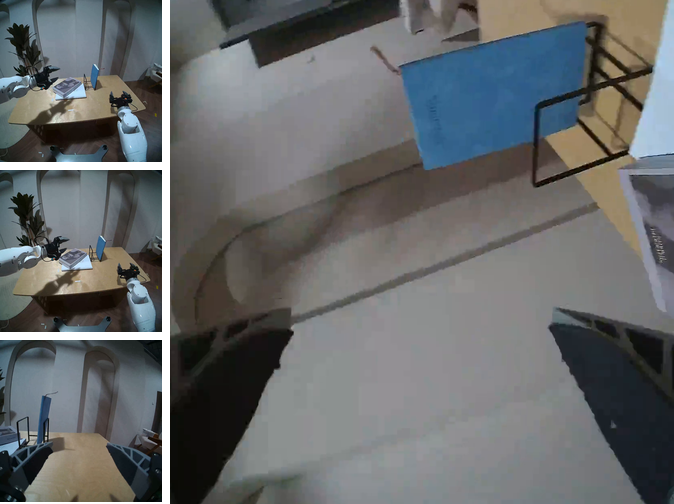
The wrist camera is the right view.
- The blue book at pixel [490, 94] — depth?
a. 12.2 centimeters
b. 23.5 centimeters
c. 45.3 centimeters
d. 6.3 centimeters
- c. 45.3 centimeters
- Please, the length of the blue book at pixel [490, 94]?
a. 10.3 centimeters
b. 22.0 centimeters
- b. 22.0 centimeters
